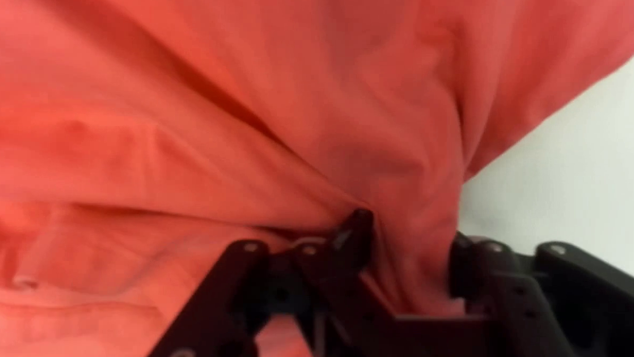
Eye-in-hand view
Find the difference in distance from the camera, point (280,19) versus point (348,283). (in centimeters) Just about 2.6 cm.
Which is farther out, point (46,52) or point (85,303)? Probably point (85,303).
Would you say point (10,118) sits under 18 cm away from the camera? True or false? true
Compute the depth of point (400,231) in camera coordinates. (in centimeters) Maybe 13.8 cm.
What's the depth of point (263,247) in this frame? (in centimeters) I'd estimate 12.3 cm.
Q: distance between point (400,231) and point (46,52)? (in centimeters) About 13.0 cm apart.
